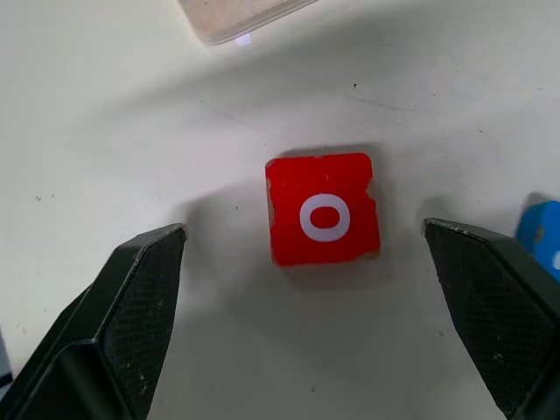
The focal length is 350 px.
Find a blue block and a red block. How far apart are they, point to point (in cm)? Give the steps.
Blue block: at (539, 227), depth ≈ 10.8 cm
Red block: at (321, 203), depth ≈ 10.2 cm
Gap across the image ≈ 7.0 cm
Depth gap = 10.8 - 10.2 = 0.6 cm
Straight-line distance = sqrt(gap across the image^2 + depth gap^2) = sqrt(7.0^2 + 0.6^2) = 7.0 cm
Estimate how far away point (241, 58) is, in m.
0.119
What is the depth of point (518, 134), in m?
0.119
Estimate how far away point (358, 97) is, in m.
0.120
